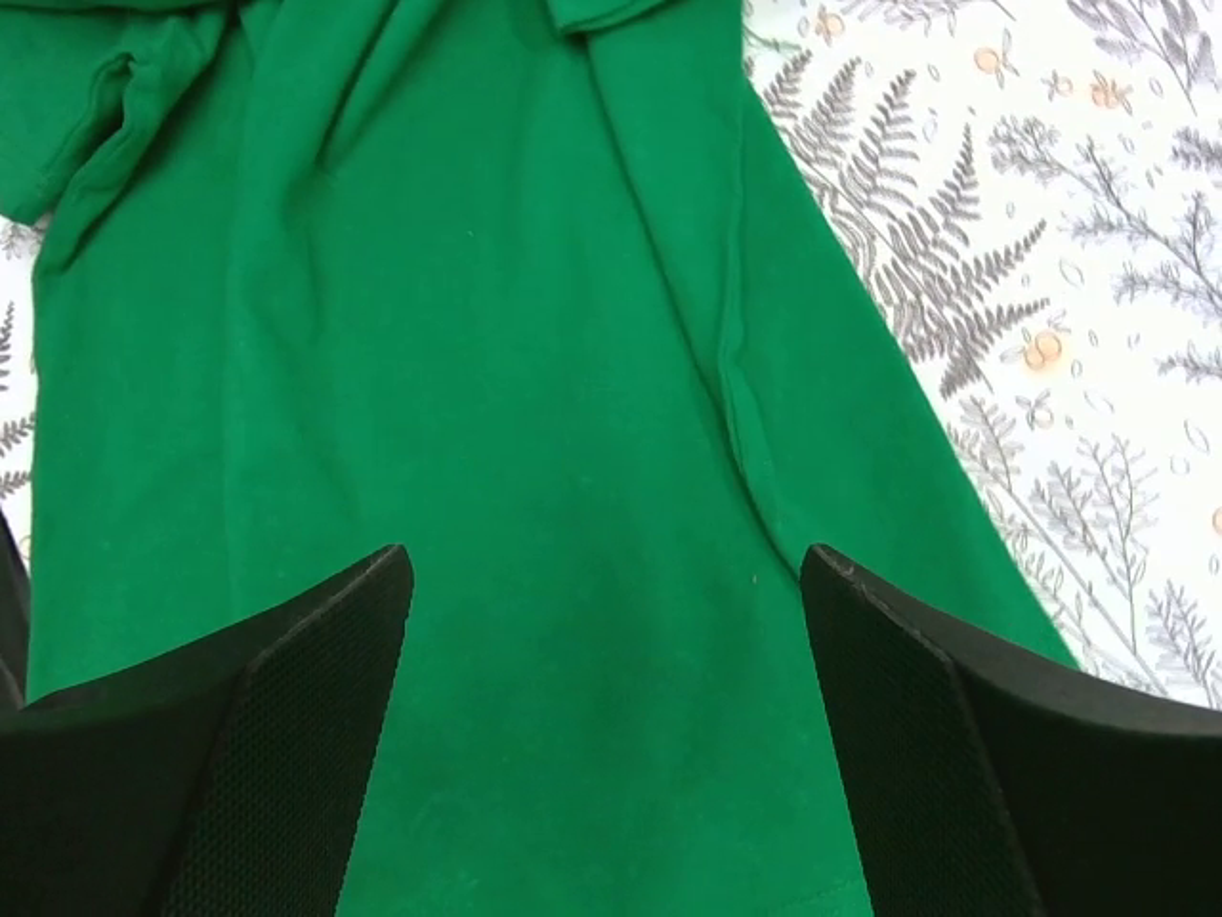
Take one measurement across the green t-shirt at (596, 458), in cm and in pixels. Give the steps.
Physical span ≈ 32.4 cm
Endpoints: (37, 458), (953, 458)
Apparent span = 953 - 37 = 916 px
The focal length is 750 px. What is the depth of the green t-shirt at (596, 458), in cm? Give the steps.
Distance = focal length * physical span / apparent span = 750 * 32.4 / 916 = 26.5 cm
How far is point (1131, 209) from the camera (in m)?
0.253
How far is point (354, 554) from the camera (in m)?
0.253
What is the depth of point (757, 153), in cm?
26.2
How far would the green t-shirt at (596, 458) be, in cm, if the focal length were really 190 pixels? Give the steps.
Distance = focal length * physical span / apparent span = 190 * 32.4 / 916 = 6.7 cm
